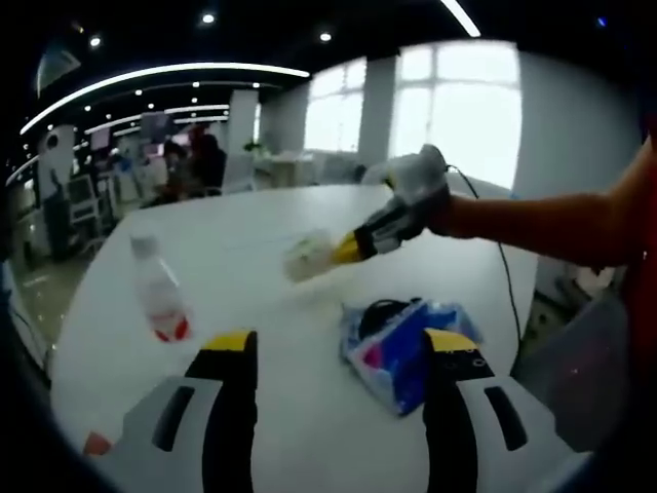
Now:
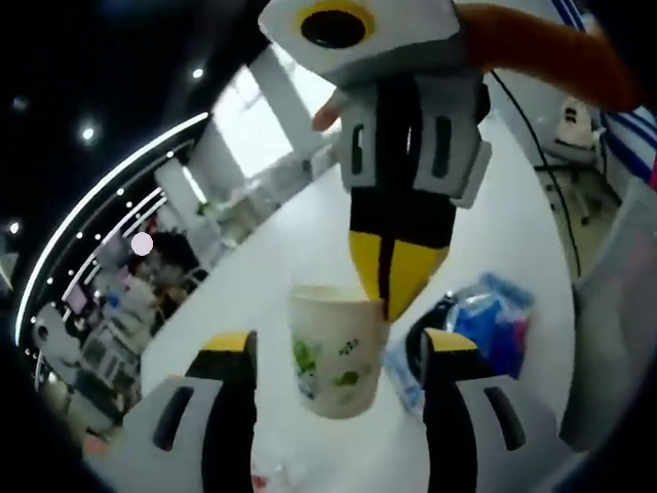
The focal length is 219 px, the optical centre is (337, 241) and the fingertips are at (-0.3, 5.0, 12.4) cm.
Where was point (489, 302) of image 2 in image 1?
[446, 312]
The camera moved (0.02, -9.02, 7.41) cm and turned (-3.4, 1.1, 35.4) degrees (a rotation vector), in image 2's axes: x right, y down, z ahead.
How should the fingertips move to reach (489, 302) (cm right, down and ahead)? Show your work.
In image 1: (446, 312)
Lens distortion: too large to triangulate
Depth: about 19.4 cm
Right of the camera: about 17.0 cm
Down from the camera: about 6.9 cm
From the fingertips = (right, down, depth) - fingertips = (17.0, 6.9, 19.4) - (-0.3, 5.0, 12.4) = (17.3, 1.9, 7.0) cm
Would the fingertips close on that exact spot? no
